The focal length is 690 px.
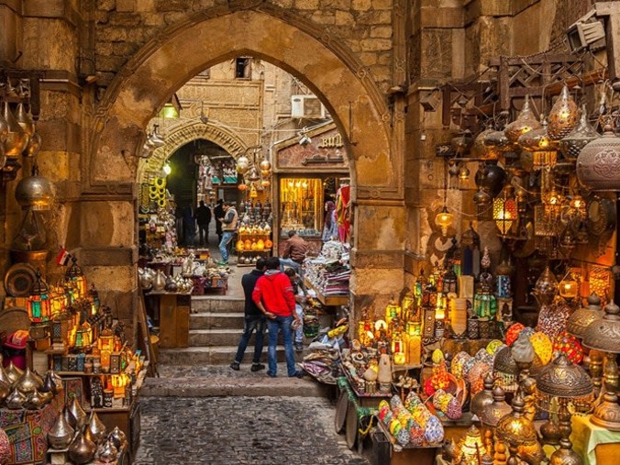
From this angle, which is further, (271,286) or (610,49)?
(271,286)

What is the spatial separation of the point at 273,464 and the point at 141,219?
21.4 feet

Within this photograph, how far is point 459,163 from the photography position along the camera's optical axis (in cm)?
636

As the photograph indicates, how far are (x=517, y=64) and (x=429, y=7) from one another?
2.48 metres

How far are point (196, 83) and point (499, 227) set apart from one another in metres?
11.4

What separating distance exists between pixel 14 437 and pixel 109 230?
308 cm

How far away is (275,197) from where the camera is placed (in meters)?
14.2

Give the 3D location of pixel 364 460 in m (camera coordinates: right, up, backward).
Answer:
(0.45, -1.91, -5.82)

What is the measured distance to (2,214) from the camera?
571 centimetres

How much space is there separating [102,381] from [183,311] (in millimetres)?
3353

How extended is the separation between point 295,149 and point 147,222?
3.81m

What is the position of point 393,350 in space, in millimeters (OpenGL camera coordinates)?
(738, -1044, -6171)

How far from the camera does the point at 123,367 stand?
19.0ft

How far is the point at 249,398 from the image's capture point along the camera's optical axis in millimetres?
7426

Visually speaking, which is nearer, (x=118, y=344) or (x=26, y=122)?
(x=26, y=122)

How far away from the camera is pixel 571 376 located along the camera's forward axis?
364cm

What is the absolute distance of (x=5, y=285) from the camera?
5.71m

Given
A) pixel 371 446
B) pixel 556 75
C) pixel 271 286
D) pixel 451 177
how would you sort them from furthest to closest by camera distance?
pixel 271 286
pixel 451 177
pixel 371 446
pixel 556 75

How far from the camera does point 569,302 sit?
5.23 meters

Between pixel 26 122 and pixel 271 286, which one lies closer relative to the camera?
pixel 26 122

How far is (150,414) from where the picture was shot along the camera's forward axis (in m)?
6.87

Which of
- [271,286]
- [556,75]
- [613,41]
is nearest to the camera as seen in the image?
[613,41]

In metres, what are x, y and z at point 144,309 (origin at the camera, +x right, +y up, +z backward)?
(-1.95, -0.91, -8.11)
